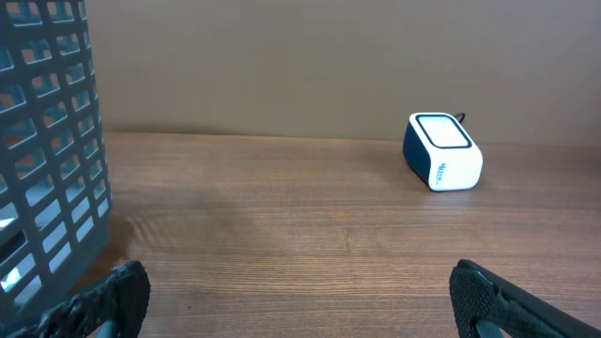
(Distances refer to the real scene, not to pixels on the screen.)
* **distance from the spot at (x=438, y=226) to the spot at (x=63, y=206):** 40.2 centimetres.
* **camera depth of the spot at (x=438, y=226):** 39.7 centimetres.
* **sensor-to-spot at (x=325, y=221) distance:** 39.6 centimetres.
* **camera proximity the spot at (x=26, y=302) vs the spot at (x=289, y=41):** The spot at (x=26, y=302).
* **the spot at (x=479, y=207) or the spot at (x=63, y=206) in front:** The spot at (x=63, y=206).
* **distance from the spot at (x=450, y=107) to the spot at (x=289, y=41):** 34.8 centimetres.
* **camera-to-spot at (x=450, y=107) distance:** 61.8 centimetres.
